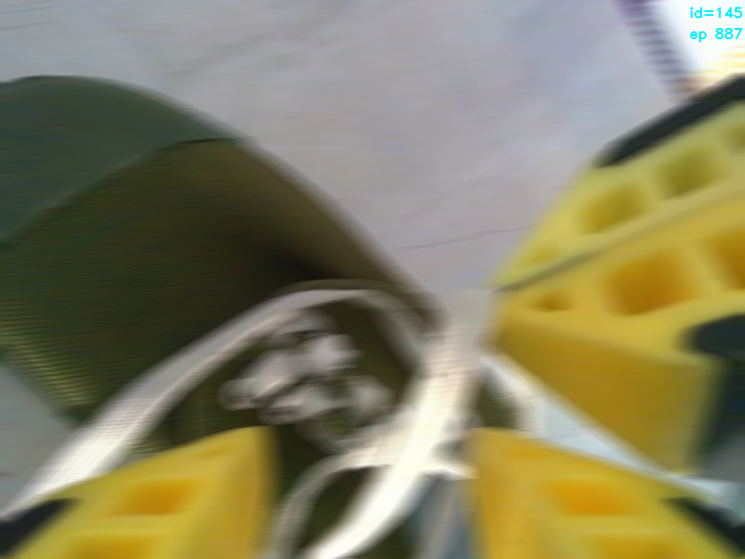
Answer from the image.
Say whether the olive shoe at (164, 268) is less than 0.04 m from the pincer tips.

Nope.

